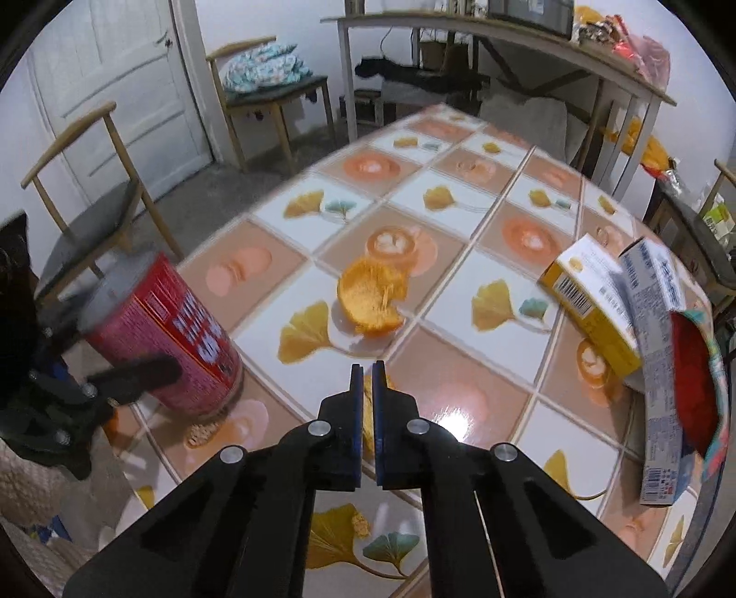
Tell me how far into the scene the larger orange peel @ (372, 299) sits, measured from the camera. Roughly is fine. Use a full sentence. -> The range from the camera to the larger orange peel @ (372, 299) is 19 cm.
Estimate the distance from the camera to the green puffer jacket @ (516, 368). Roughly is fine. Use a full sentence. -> I can't answer that: there isn't a green puffer jacket in the photo.
